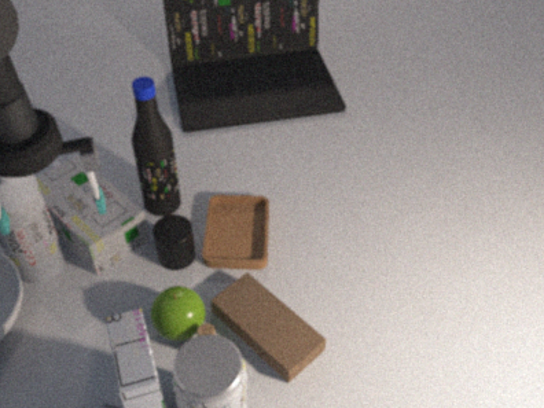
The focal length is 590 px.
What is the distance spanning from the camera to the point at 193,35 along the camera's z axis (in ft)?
3.816

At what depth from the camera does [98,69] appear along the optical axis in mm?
1199

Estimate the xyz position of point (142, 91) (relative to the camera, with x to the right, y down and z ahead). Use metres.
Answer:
(-0.171, -0.148, 0.767)

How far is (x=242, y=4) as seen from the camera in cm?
115.4

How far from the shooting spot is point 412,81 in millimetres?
1180

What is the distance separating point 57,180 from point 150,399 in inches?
17.54

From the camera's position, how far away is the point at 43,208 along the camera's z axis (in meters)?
0.768

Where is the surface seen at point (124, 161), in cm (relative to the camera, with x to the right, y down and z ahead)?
(-25.7, -7.4, 100.9)

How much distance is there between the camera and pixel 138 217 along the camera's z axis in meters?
0.839

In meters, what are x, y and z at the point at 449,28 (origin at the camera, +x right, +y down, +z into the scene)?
(0.380, -0.378, 1.317)

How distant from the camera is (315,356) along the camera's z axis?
0.754 m

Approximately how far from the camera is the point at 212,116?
3.541 ft

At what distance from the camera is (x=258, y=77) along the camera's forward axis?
3.812 ft

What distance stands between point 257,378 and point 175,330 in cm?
12.0
